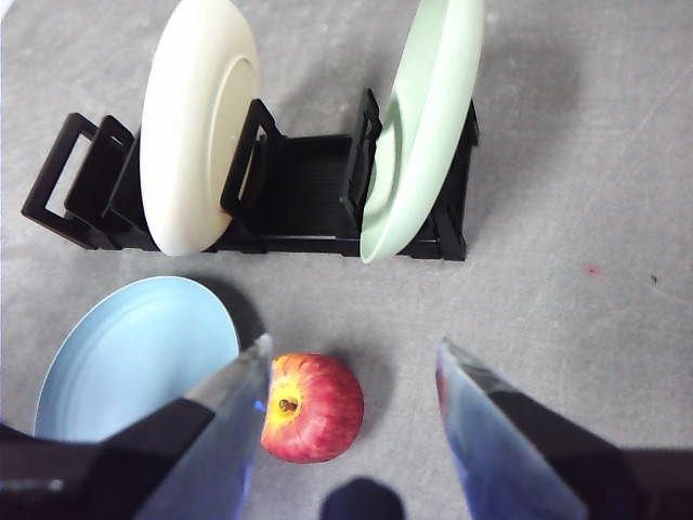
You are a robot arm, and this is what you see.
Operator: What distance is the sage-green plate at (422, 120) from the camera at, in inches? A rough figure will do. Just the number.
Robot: 9
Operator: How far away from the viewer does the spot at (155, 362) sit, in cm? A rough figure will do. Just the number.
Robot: 42
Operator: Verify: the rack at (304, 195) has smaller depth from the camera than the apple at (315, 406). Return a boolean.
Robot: false
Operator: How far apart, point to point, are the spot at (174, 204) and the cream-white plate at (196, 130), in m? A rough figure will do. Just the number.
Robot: 0.05
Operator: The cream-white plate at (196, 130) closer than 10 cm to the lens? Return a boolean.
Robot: false
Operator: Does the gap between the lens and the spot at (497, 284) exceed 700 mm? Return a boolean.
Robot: false
